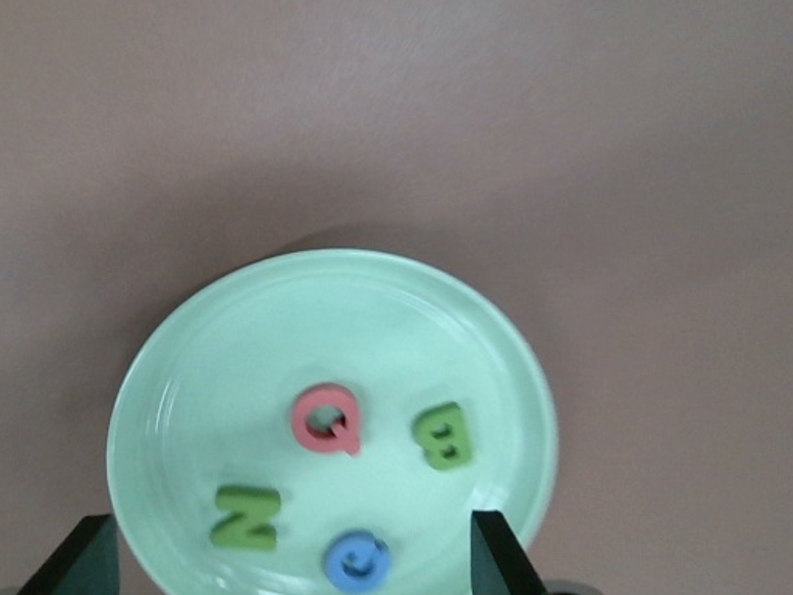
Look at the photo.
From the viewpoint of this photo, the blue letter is 296 mm away.
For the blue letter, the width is 32 mm.
